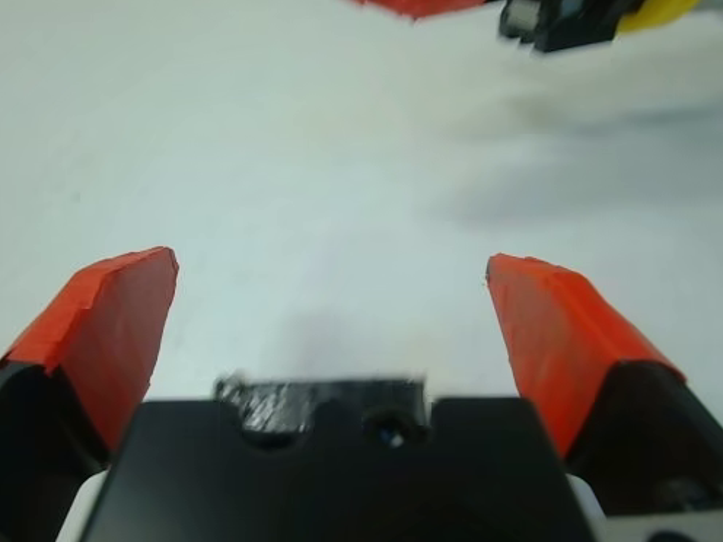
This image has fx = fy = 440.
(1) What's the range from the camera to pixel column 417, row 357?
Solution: Around 12.7 centimeters
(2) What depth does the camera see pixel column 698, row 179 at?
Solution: Around 17.0 centimeters
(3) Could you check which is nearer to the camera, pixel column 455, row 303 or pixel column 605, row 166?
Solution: Pixel column 455, row 303
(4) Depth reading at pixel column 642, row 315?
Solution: Around 13.2 centimeters
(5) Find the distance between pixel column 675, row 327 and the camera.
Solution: Around 12.8 centimeters
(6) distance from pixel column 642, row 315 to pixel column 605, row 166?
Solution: Around 7.3 centimeters
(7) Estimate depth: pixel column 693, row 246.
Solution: Around 14.8 centimeters
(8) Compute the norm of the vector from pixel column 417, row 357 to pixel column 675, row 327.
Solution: Around 7.3 centimeters
